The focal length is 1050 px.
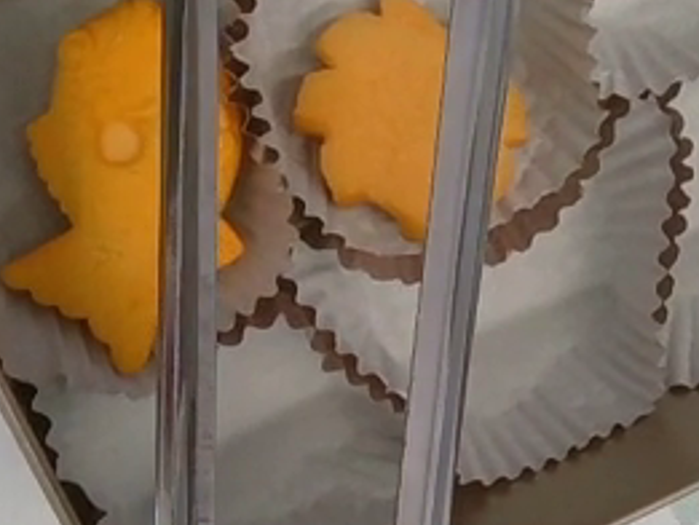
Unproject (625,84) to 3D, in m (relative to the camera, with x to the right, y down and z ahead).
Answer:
(0.055, -0.035, 0.213)

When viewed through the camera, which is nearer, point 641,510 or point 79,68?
point 79,68

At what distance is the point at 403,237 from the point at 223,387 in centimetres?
4.7

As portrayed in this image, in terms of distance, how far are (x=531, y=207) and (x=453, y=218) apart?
0.335 ft

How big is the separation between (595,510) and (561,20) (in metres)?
0.10

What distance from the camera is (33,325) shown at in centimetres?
18.8

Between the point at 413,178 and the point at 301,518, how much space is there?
0.256 ft

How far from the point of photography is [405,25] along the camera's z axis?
0.20m

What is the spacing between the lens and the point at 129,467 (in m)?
0.20

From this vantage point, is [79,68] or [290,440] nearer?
[79,68]

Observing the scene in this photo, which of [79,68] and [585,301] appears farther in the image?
[585,301]

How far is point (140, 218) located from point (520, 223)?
75 millimetres

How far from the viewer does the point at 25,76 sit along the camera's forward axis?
0.18 m

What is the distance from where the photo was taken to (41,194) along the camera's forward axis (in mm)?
186

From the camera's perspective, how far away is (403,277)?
0.21m

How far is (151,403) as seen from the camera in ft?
0.65

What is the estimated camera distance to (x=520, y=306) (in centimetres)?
21.1

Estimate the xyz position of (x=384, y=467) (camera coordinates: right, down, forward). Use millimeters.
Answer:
(8, 44, 221)

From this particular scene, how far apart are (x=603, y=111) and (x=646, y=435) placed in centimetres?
6.7

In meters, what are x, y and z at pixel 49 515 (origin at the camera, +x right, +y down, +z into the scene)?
(-0.063, 0.053, 0.215)

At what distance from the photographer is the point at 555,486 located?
0.22m
